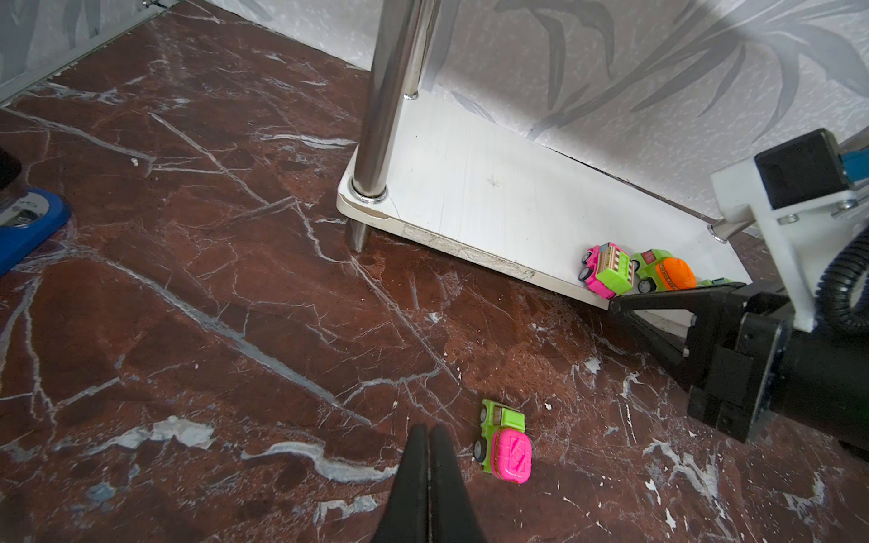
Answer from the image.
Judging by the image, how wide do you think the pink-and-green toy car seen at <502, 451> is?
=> about 3.5 centimetres
